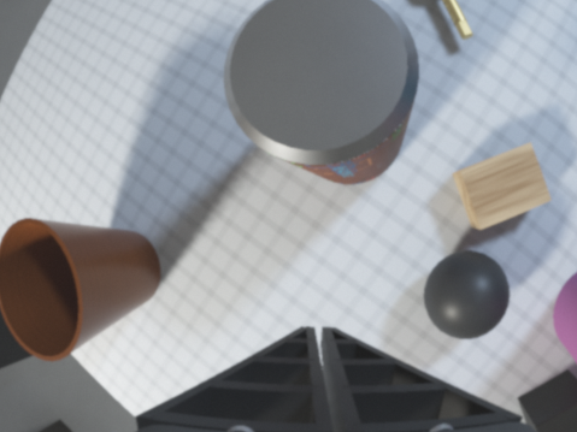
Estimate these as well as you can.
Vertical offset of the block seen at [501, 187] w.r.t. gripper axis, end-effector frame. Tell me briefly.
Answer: Approximately 5.1 cm up.
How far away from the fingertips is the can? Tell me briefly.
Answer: roughly 8.5 cm
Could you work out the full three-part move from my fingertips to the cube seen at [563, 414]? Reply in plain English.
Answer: 15.1 cm right, 7.6 cm down and 2.9 cm forward, relative to the hand.
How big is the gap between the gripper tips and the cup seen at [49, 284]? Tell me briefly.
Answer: Distance is 20.2 cm.
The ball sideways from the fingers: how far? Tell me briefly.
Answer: Looks like 7.7 cm right.
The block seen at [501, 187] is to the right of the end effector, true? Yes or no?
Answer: Yes.
